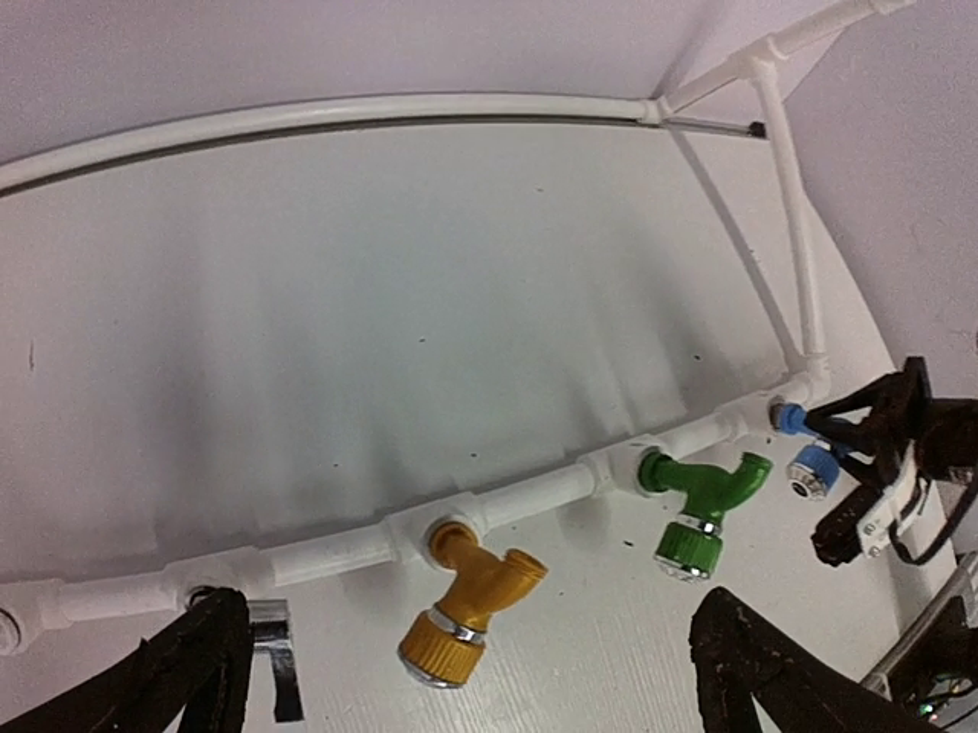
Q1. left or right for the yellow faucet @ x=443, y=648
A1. Left

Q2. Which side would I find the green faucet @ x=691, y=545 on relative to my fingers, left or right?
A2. Right

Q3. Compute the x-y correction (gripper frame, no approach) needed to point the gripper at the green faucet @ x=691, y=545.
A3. Right 12.3 centimeters, down 12.7 centimeters

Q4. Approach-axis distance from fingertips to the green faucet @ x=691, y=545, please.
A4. 13.4 centimeters

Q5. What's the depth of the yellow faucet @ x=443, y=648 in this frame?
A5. 21.6 centimeters

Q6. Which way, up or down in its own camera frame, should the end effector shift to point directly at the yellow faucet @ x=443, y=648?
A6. Down

